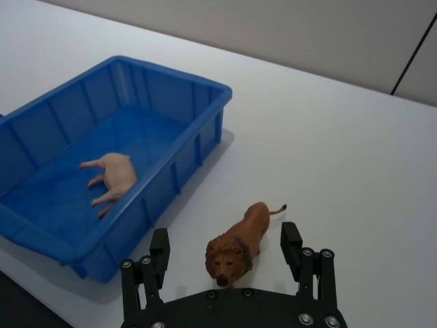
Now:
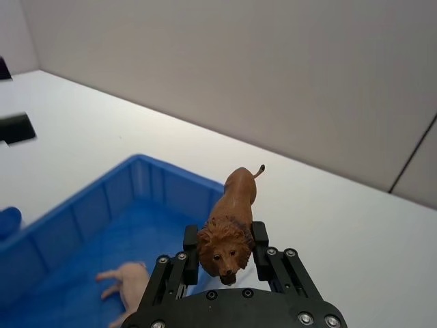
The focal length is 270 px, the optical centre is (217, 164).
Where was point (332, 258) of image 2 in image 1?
[321, 151]
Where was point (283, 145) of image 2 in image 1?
[277, 52]
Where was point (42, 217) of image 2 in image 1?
[19, 109]
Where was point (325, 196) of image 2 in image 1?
[320, 99]
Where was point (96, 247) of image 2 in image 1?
[82, 146]
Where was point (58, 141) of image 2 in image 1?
[42, 60]
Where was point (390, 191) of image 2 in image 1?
[391, 93]
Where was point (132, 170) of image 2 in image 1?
[112, 73]
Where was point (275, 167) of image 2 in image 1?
[269, 75]
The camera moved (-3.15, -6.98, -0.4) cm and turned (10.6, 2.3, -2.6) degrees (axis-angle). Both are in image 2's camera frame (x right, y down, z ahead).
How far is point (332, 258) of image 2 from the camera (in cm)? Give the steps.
Match in image 1: (321, 151)
Lens distortion: small
Without the rotation = (321, 151) rotated by (-10.6, -2.3, 2.6) degrees = (309, 206)
Disparity in y = 206 - 258 = -52 px
Pixels from centre = 206 - 164 = 42 px
Depth = (focal length * move down - pixels from centre * move ahead) / disparity = (270 * (-6.98) - 42 * (-0.4)) / (-52) = (-1884.6 - (-16.8)) / (-52) = -1867.8 / (-52) = 35.9 cm
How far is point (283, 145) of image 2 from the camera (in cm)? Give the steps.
Match in image 1: (277, 52)
Lens distortion: small
Without the rotation = (277, 52) rotated by (-10.6, -2.3, 2.6) degrees = (266, 110)
Disparity in y = 110 - 145 = -35 px
Pixels from centre = 110 - 164 = -54 px
Depth = (focal length * move down - pixels from centre * move ahead) / disparity = (270 * (-6.98) - (-54) * (-0.4)) / (-35) = (-1884.6 - 21.6) / (-35) = -1906.2 / (-35) = 54.5 cm
